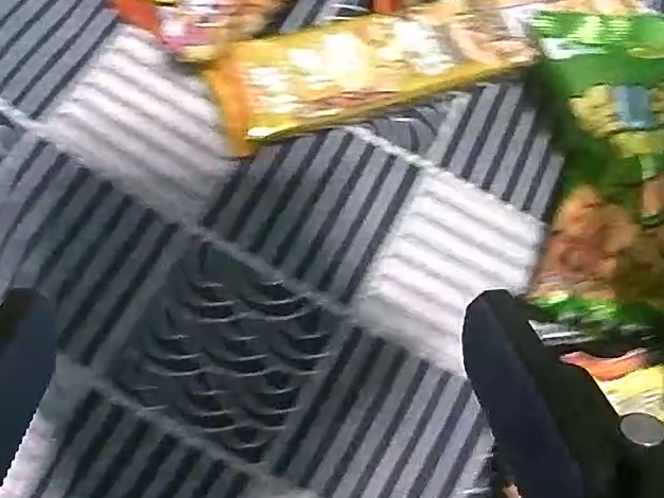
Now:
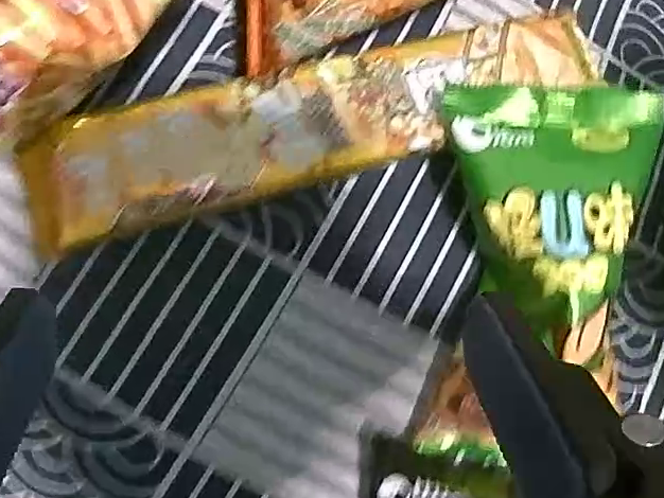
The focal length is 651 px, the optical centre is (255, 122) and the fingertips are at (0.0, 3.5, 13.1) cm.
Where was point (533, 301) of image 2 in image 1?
[612, 170]
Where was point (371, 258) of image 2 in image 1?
[480, 155]
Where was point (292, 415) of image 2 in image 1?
[432, 284]
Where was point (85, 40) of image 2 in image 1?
out of view
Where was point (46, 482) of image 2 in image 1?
[230, 354]
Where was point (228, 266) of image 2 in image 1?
[369, 162]
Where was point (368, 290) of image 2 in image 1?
[481, 182]
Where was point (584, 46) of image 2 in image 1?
out of view
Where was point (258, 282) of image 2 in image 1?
[394, 174]
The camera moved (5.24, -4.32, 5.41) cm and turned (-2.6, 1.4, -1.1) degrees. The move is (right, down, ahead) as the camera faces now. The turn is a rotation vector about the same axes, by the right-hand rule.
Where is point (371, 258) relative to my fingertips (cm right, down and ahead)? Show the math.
In image 1: (480, 155)
Lens distortion: small
Corrected for the turn = (480, 155) rotated by (2.6, -1.4, 1.1) degrees = (462, 129)
Shift in y = 129 - 258 = -129 px
Pixels from centre = 129 - 122 = 7 px
Depth = (focal length * move down - pixels from centre * move ahead) / shift = (651 * (-4.32) - 7 * 5.41) / (-129) = (-2812.32 - 37.87) / (-129) = -2850.19 / (-129) = 22.1 cm
Right of the camera = (x - centre x) * depth / focal length = (371 - 255) * 22.1 / 651 = 3.9 cm
Down from the camera = (y - centre y) * depth / focal length = (258 - 122) * 22.1 / 651 = 4.6 cm
Offset = (right, down, depth) - fingertips = (3.9, 4.6, 22.1) - (0.0, 3.5, 13.1) = (3.9, 1.1, 9.0) cm
Would closing now pinch that exact spot? no
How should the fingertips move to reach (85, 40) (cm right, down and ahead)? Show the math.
In image 1: out of view, so can't triangulate
Depth: about 18.7 cm
Right of the camera = (x - centre x) * depth / focal length = (85 - 255) * 18.7 / 651 = -4.9 cm
Down from the camera = (y - centre y) * depth / focal length = (40 - 122) * 18.7 / 651 = -2.4 cm
Offset = (right, down, depth) - fingertips = (-4.9, -2.4, 18.7) - (0.0, 3.5, 13.1) = (-4.9, -5.9, 5.6) cm
Would closing now pinch that exact spot? no
